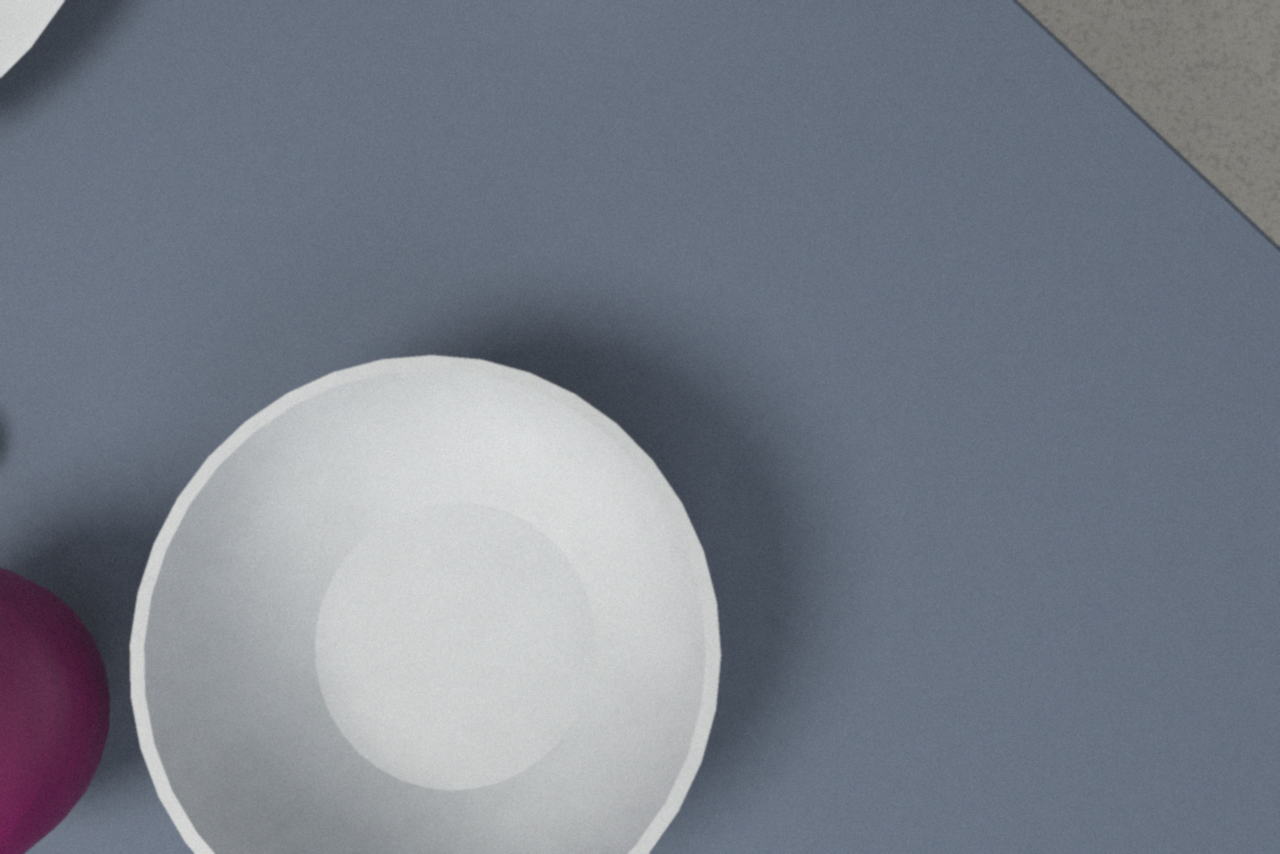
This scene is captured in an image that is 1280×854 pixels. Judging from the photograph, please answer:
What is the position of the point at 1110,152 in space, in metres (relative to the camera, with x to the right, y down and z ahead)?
(0.112, -0.065, 0.303)

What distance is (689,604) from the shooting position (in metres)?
0.268

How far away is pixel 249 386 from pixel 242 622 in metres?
0.059

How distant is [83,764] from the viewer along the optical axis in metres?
0.266

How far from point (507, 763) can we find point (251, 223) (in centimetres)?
14.5

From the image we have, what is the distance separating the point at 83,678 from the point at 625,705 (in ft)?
0.377

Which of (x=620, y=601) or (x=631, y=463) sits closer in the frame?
(x=631, y=463)

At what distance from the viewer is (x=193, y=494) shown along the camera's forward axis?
0.269 metres

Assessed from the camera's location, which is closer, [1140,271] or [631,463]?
[631,463]

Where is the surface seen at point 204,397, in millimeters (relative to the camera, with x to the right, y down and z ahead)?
(-106, -7, 310)

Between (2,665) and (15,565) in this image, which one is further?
(15,565)

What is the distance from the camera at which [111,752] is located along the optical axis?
300mm

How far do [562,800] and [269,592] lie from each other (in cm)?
8.2

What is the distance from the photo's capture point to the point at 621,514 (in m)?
0.282

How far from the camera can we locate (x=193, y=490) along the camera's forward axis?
0.883ft

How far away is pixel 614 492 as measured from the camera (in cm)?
28.0

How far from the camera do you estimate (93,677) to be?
0.270 metres
